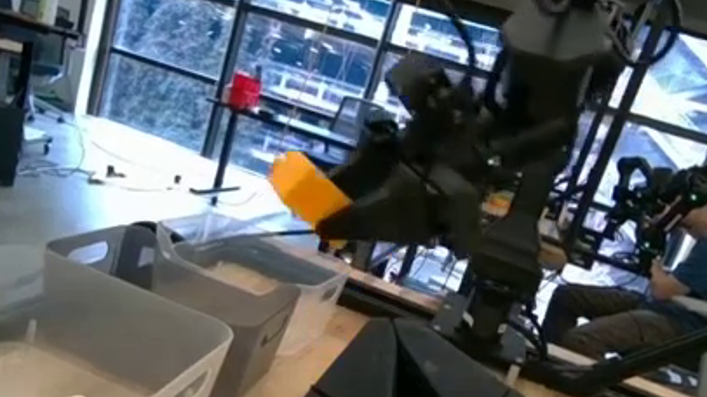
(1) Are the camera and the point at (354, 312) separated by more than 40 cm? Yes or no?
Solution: Yes.
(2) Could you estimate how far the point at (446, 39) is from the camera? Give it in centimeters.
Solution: 422.7 cm.
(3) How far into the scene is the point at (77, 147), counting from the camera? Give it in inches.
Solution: 183.9 in.
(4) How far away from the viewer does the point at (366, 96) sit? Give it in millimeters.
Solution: 4425 mm.
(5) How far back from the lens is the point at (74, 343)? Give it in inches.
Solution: 17.4 in.
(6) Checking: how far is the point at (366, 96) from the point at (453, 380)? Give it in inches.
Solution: 174.1 in.
